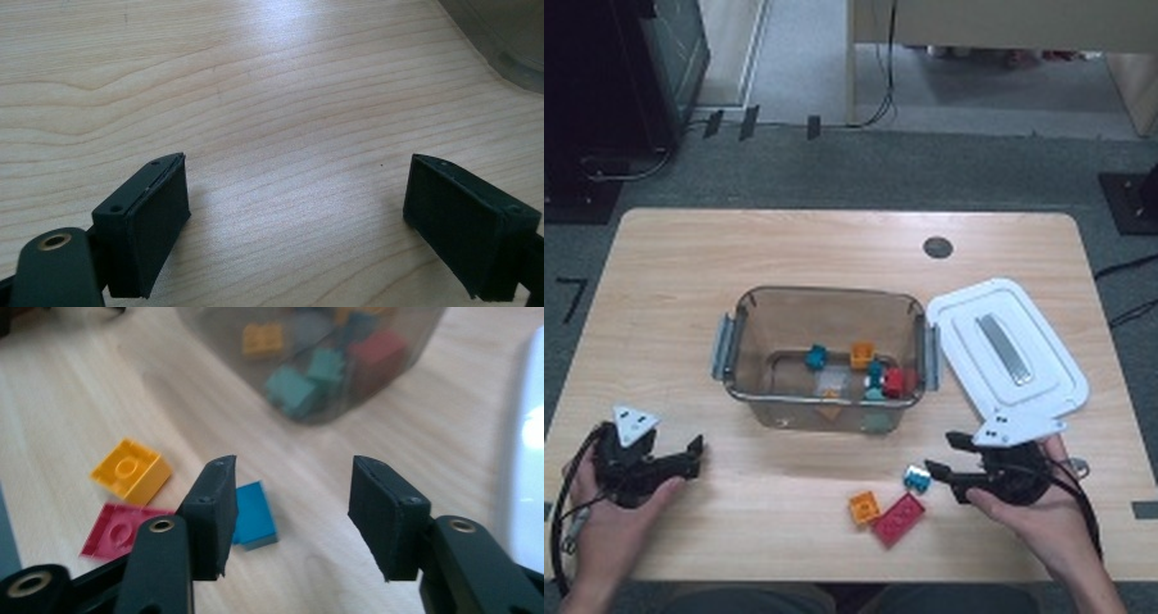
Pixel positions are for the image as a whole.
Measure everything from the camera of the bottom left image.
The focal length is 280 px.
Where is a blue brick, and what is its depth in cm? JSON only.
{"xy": [254, 515], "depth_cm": 14.5}
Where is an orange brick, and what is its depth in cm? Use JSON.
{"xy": [131, 470], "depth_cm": 16.7}
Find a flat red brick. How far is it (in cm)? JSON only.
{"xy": [118, 529], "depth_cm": 15.4}
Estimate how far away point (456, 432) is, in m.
0.177
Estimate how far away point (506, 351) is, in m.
0.212
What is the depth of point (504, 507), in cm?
14.2
